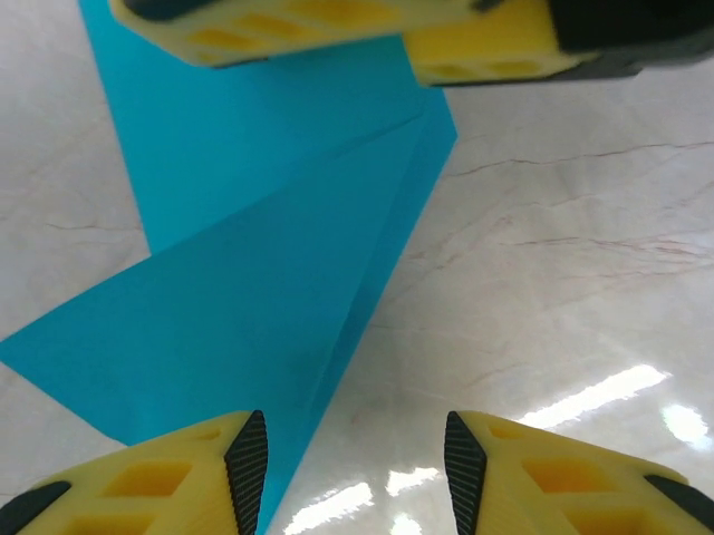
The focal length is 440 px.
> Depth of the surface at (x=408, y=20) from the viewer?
The depth is 4.6 cm.
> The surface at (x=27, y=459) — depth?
Around 13.8 cm.
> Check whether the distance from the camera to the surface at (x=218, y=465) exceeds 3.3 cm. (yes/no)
Yes.
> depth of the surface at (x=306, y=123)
I'd estimate 12.9 cm.
